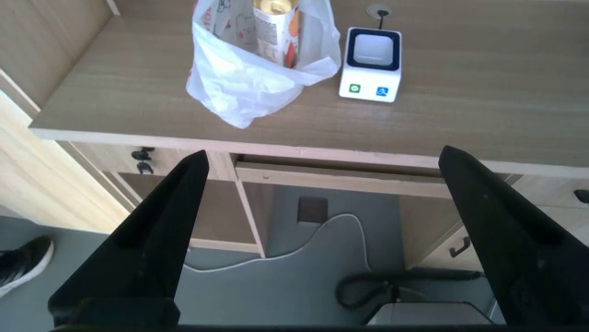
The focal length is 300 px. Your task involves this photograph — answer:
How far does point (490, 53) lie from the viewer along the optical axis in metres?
0.567

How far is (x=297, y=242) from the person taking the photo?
3.459 ft

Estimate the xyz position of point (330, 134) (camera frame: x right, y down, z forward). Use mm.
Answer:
(56, -56, 456)

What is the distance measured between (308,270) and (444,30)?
775 millimetres

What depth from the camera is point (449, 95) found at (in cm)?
50.3

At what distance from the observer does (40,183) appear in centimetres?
74.8

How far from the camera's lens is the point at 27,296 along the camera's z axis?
101.2 cm

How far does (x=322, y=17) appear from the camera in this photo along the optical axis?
0.493 m

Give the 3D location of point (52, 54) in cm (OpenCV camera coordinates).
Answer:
(-41.9, -20.4, 52.2)

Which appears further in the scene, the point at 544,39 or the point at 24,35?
the point at 544,39

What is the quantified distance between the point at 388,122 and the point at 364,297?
68.4 cm

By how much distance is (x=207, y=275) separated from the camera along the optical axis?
1.008 m

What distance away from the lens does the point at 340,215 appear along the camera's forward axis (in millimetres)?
1108

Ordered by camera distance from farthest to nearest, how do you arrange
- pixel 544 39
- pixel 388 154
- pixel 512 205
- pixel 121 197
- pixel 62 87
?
pixel 121 197 → pixel 544 39 → pixel 62 87 → pixel 388 154 → pixel 512 205

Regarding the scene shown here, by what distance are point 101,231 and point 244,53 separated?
95.4cm

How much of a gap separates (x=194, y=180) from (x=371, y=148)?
0.364m

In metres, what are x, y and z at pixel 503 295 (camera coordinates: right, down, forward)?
(0.063, 0.037, 0.089)

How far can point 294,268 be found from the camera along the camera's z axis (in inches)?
39.72

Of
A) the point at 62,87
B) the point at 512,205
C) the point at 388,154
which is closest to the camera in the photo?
the point at 512,205

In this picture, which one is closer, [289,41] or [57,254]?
[289,41]

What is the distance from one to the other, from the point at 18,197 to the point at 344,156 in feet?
3.180

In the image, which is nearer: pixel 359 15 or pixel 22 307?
pixel 359 15

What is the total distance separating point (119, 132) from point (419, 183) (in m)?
0.489
